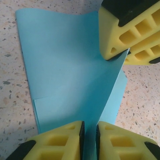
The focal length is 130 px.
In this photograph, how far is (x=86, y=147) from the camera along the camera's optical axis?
0.09 metres

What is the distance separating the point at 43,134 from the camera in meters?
0.07

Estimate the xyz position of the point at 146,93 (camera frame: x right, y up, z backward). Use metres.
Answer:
(0.074, -0.015, -0.139)

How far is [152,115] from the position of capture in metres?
0.13

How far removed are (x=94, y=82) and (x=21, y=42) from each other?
0.261 feet

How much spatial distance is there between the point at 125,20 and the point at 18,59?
0.09 metres

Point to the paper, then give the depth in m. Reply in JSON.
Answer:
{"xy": [65, 66], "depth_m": 0.126}

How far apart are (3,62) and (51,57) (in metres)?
0.04

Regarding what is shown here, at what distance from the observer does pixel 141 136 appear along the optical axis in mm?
65

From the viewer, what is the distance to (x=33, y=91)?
0.11m

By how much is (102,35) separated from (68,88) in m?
0.05

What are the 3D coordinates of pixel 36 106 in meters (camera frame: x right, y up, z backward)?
(-0.034, -0.021, -0.104)

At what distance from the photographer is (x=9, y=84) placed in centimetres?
10.6

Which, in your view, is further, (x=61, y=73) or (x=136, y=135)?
(x=61, y=73)

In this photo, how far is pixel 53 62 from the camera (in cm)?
12.5

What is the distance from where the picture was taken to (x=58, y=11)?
6.31 inches

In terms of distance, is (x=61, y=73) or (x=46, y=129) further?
(x=61, y=73)

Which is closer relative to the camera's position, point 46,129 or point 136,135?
point 136,135
